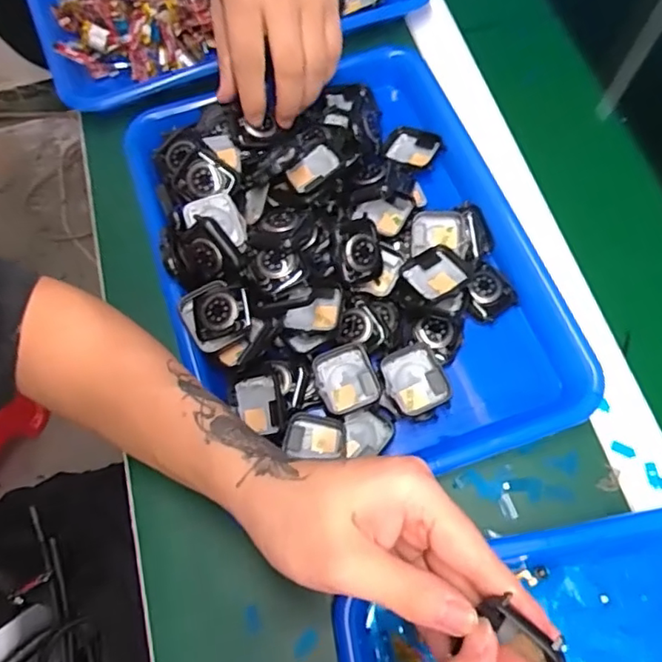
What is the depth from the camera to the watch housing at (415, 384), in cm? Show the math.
Edges: (399, 349), (428, 412)
Actual span parallel to the image plane ≈ 4.4 cm
Apparent span = √((428 - 399)² + (412 - 349)²) = 69 px
Focal length ≈ 570 px
Depth = focal length · actual span / apparent span = 570 · 4.4 / 69 = 36.3 cm
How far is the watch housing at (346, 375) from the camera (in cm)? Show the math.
Edges: (334, 349), (358, 410)
Actual span parallel to the image plane ≈ 4.2 cm
Apparent span = √((358 - 334)² + (410 - 349)²) = 66 px
Depth = focal length · actual span / apparent span = 570 · 4.2 / 66 = 36.3 cm
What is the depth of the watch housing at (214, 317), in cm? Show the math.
Edges: (185, 326), (246, 295)
Actual span parallel to the image plane ≈ 4.5 cm
Apparent span = √((246 - 185)² + (326 - 295)²) = 68 px
Depth = focal length · actual span / apparent span = 570 · 4.5 / 68 = 37.7 cm
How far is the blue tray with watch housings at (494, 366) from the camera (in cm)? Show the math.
Edges: (347, 56), (479, 460)
Actual span parallel to the image plane ≈ 30.1 cm
Apparent span = √((479 - 347)² + (460 - 56)²) = 425 px
Depth = focal length · actual span / apparent span = 570 · 30.1 / 425 = 40.4 cm
